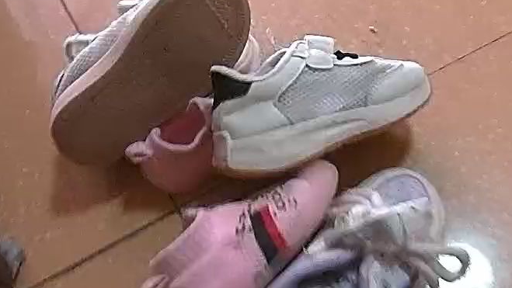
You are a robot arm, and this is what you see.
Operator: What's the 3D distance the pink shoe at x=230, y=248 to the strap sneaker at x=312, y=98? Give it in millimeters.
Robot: Approx. 103 millimeters.
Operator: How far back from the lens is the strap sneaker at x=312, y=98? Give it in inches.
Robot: Approx. 13.3 inches.
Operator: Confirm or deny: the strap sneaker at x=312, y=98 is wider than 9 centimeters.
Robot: No.
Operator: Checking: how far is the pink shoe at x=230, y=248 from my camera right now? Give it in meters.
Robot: Approx. 0.327 meters.
